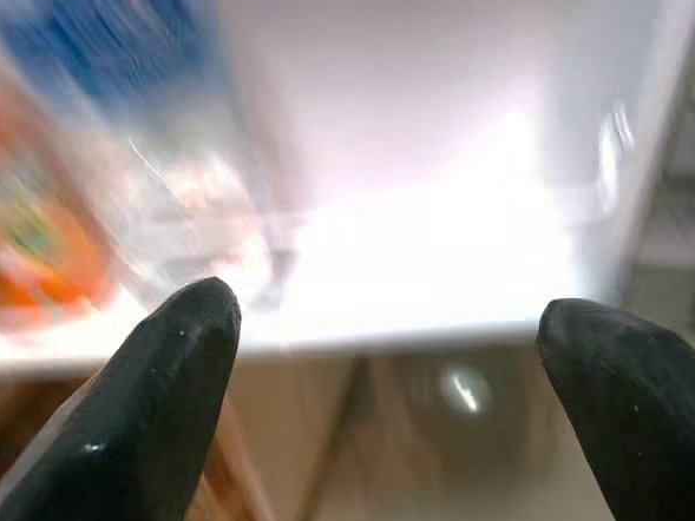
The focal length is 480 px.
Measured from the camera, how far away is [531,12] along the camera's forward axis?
7.90 inches

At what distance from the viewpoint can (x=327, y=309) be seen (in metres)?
0.254

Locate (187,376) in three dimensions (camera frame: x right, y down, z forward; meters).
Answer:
(-0.023, 0.017, 0.070)

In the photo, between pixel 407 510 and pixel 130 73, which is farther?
pixel 407 510

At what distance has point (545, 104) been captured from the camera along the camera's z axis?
22.3 cm

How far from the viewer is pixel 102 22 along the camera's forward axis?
157mm

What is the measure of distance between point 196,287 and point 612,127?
0.712 feet

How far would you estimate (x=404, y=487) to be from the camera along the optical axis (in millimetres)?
860

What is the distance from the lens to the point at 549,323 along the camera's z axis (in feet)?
0.306

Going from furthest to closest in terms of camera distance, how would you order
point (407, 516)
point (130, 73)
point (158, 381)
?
point (407, 516), point (130, 73), point (158, 381)

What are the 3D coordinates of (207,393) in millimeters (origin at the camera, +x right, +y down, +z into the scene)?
(-22, 21, 77)

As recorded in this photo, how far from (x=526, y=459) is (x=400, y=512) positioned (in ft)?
0.818

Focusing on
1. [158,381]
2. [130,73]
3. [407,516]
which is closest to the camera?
[158,381]

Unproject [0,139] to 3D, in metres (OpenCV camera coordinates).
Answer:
(-0.139, -0.049, 0.195)

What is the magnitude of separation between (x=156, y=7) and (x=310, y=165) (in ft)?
0.368

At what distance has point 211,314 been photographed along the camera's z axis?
0.083 m

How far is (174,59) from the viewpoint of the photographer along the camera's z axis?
172mm

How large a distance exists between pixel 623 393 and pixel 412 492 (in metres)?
0.884

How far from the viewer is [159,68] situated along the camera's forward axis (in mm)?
171

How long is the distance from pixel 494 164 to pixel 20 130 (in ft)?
0.705

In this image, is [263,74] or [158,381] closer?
[158,381]

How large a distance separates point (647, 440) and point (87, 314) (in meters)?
0.255

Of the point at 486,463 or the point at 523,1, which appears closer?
the point at 523,1
